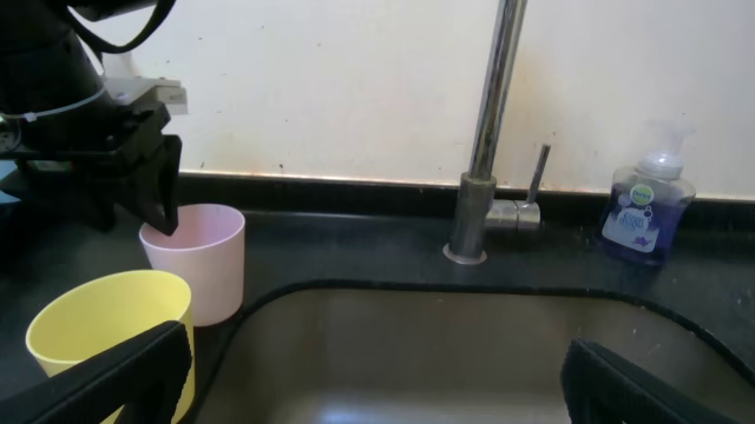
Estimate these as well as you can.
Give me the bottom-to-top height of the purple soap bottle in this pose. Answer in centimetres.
12.1
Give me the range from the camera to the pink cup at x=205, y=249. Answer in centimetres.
28.6
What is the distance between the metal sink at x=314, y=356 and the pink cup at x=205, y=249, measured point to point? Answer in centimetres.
20.0
